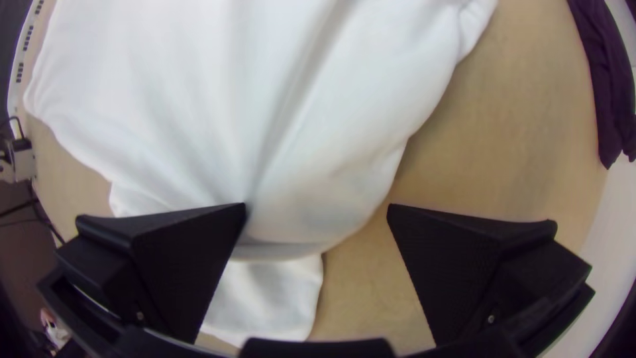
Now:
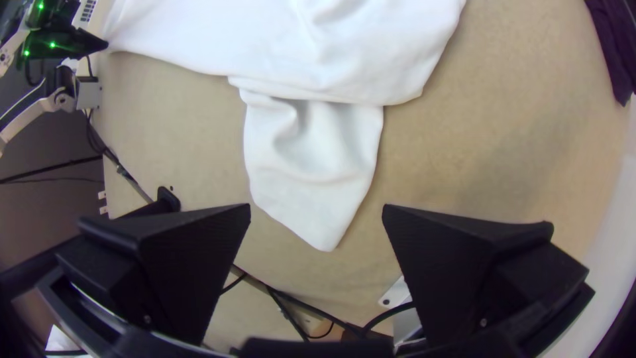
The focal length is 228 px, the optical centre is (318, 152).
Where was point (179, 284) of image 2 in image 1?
on the gripper
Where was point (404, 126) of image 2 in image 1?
[349, 276]
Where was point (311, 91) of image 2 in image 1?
hidden
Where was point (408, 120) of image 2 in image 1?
[354, 270]
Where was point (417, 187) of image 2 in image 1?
[364, 319]
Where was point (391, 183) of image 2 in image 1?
[336, 318]
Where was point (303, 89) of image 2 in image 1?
hidden
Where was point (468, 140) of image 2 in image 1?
hidden
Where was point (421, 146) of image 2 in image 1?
[369, 290]
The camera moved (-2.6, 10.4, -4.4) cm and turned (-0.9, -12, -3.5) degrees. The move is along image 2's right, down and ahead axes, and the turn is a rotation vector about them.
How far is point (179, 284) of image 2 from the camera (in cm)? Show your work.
In image 1: it moves with the camera, so can't triangulate
Estimated depth ≈ 5.2 cm
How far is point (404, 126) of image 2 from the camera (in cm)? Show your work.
In image 1: (349, 276)
Lens distortion: too large to triangulate
Estimated depth ≈ 17.5 cm
